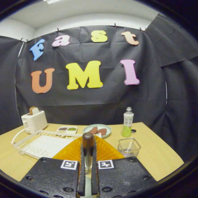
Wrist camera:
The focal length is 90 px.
1. Which one is less deep in the scene, the orange plate at x=69, y=151 or the toaster at x=35, y=121?
the orange plate
2. i need the depth for the spot at x=25, y=99
(in centimetres)
75.7 centimetres
3. Camera distance of the white dish rack at x=39, y=144 in centimetres?
34.9 centimetres
4. In terms of distance to the camera, which is greater: the spot at x=72, y=44 or the spot at x=103, y=155?
the spot at x=72, y=44
5. Q: distance between the white dish rack at x=39, y=144 and the orange plate at x=69, y=151 in centimetres?
45.9 centimetres
6. Let me know the depth of the spot at x=35, y=84. (in centimetres)
78.3 centimetres
